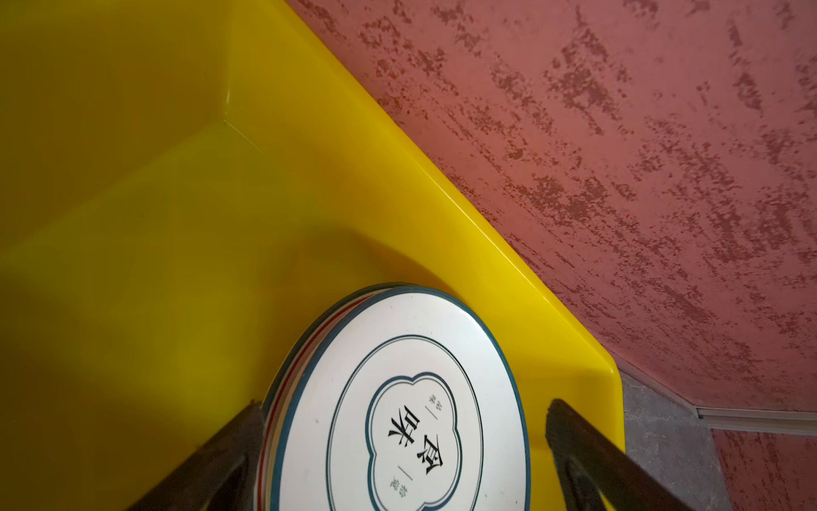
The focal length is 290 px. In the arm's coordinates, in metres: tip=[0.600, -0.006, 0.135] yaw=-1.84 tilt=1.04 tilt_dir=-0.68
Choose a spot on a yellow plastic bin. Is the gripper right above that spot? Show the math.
Yellow plastic bin: pixel (217, 188)
Spot straight below the gripper: (322, 413)
Gap right in the image ≈ -0.073 m
Gap up in the image ≈ 0.123 m
Image right, in the arm's axes = (cos(yaw), sin(yaw)) = (cos(-1.84), sin(-1.84)) = (-0.266, -0.964)
Image up, in the arm's axes = (-sin(yaw), cos(yaw)) = (0.964, -0.266)
Move = gap right · image right + gap up · image up = -0.073 · (-0.266, -0.964) + 0.123 · (0.964, -0.266) = (0.138, 0.038) m
Goal = tip + move = (0.600, -0.006) + (0.138, 0.038) = (0.738, 0.032) m
Length of the move = √(0.138² + 0.038²) = 0.143 m
Lined up (within 0.02 m)? 0.143 ≥ 0.02, so no
